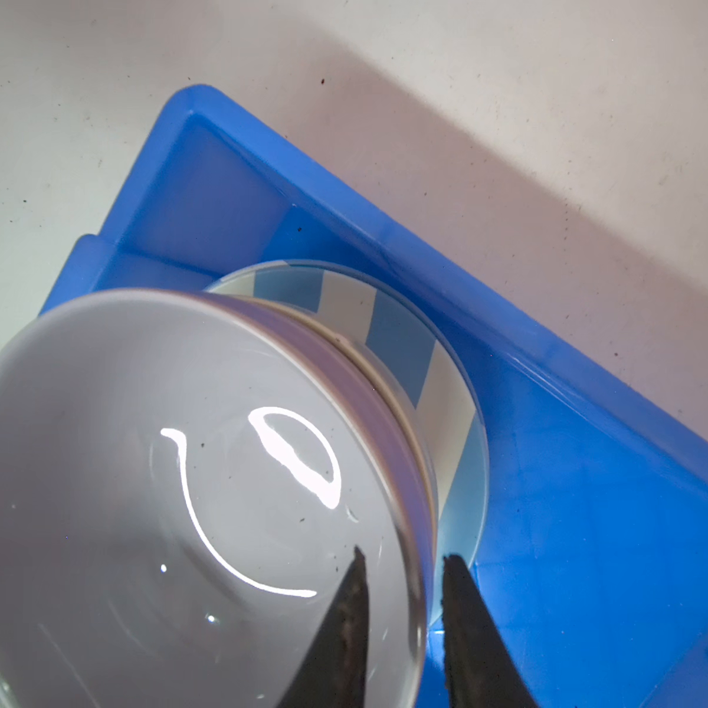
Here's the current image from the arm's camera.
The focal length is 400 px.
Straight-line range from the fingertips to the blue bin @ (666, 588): 210 millimeters.
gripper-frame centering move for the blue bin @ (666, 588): Right: 149 millimeters, down: 124 millimeters.
